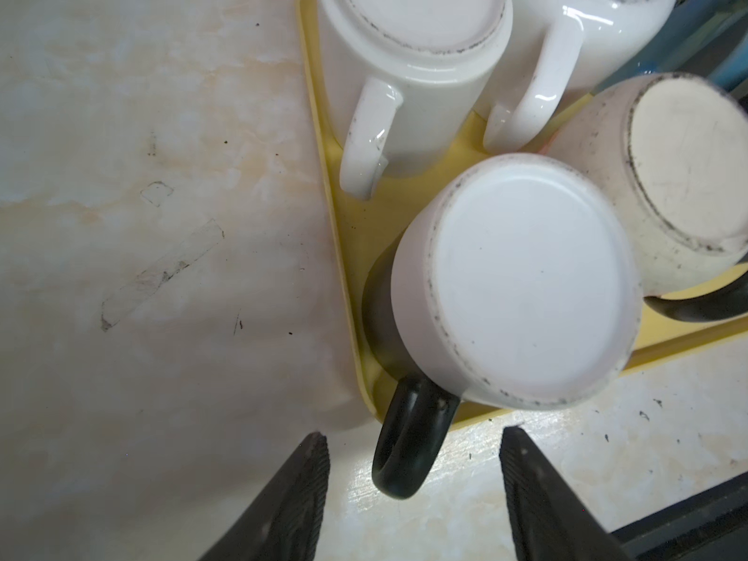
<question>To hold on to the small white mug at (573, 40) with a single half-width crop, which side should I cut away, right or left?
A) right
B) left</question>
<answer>B)</answer>
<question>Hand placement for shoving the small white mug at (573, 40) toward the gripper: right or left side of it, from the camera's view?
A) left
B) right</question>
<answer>B)</answer>
